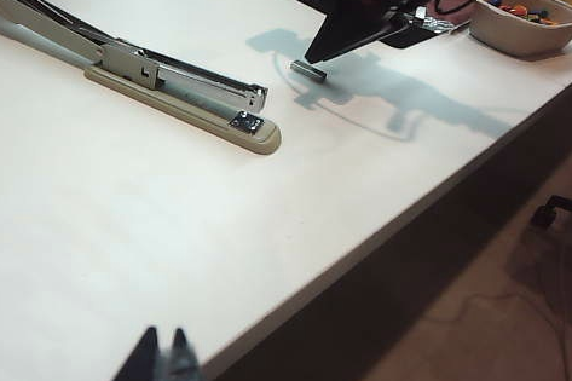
* **jaw tip to the stapler at <219, 103> distance:** 33.2 centimeters.
